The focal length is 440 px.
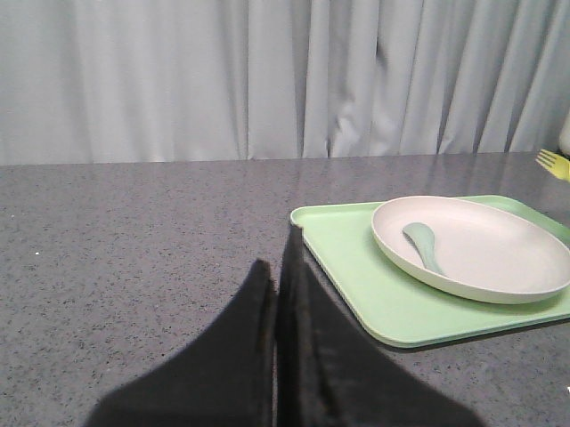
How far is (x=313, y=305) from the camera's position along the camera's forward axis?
92mm

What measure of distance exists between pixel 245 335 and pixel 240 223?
496mm

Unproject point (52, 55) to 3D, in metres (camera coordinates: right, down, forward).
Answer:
(-0.342, -0.202, 0.644)

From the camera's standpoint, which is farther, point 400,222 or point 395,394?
point 400,222

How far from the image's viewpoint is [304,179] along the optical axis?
74.2 cm

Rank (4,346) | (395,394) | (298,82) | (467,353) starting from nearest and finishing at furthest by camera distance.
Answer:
1. (395,394)
2. (4,346)
3. (467,353)
4. (298,82)

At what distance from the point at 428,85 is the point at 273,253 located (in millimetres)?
556

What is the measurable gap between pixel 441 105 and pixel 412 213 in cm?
39.8

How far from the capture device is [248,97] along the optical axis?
766 mm

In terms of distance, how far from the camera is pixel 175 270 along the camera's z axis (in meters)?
0.46

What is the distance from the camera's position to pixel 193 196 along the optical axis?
2.098ft

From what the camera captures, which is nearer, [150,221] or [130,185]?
[150,221]

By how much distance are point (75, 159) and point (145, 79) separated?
0.572ft

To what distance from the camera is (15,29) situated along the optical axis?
0.61 metres

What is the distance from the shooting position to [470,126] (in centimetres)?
95.2

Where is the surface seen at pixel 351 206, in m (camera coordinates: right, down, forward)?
(0.094, 0.019, 0.622)

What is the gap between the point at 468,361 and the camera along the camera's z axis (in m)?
0.37
